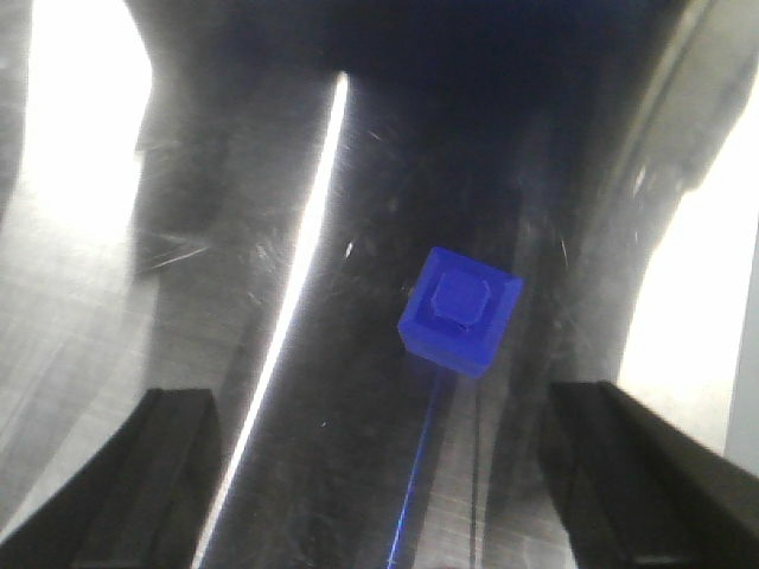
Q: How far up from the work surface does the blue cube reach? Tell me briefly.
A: As it sits, the blue cube is 6.4 cm tall.
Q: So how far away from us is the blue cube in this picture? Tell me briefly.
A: The blue cube is at a depth of 26.2 cm.
